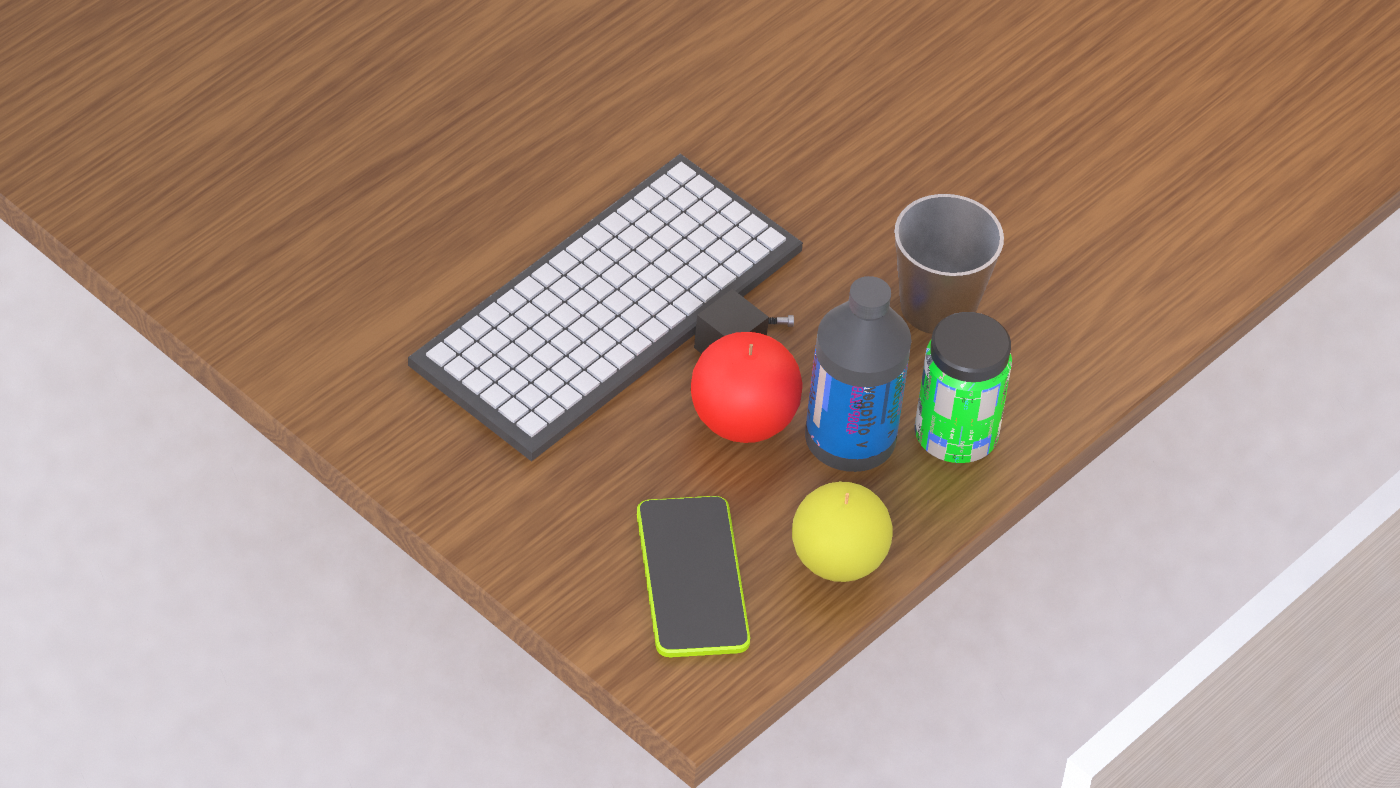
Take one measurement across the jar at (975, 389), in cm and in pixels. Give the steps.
Actual size: about 6.3 cm
Edge pixels: (922, 380), (1005, 394)
Size in the image = sqrt((1005 - 922)^2 + (394 - 380)^2) = 84 px
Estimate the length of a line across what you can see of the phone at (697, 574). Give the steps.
Actual size: about 6.8 cm
Edge pixels: (647, 582), (738, 569)
Size in the image = sqrt((738 - 647)^2 + (582 - 569)^2) = 92 px
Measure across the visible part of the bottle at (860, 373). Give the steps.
Actual size: about 6.8 cm
Edge pixels: (813, 367), (905, 380)
Size in the image = sqrt((905 - 813)^2 + (380 - 367)^2) = 93 px
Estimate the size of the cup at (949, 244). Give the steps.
Actual size: about 9.3 cm
Edge pixels: (945, 194), (955, 312)
Size in the image = sqrt((955 - 945)^2 + (312 - 194)^2) = 118 px
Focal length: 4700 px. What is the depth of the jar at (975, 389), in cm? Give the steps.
Distance = focal length * actual size / size in the image = 4700 * 6.3 / 84 = 352.5 cm
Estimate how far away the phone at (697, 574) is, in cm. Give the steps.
Distance = focal length * actual size / size in the image = 4700 * 6.8 / 92 = 347.4 cm
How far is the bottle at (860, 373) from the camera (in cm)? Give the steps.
Distance = focal length * actual size / size in the image = 4700 * 6.8 / 93 = 343.7 cm
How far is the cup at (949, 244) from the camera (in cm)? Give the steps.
Distance = focal length * actual size / size in the image = 4700 * 9.3 / 118 = 370.4 cm
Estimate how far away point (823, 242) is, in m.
3.652
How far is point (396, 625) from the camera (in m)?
4.167
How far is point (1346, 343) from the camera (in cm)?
445.1
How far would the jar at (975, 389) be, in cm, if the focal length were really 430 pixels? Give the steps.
Distance = focal length * actual size / size in the image = 430 * 6.3 / 84 = 32.2 cm
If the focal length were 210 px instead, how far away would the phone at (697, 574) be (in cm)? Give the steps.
Distance = focal length * actual size / size in the image = 210 * 6.8 / 92 = 15.5 cm
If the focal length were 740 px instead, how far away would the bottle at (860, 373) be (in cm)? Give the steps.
Distance = focal length * actual size / size in the image = 740 * 6.8 / 93 = 54.1 cm
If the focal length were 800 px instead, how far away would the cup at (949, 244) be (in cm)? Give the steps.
Distance = focal length * actual size / size in the image = 800 * 9.3 / 118 = 63.1 cm
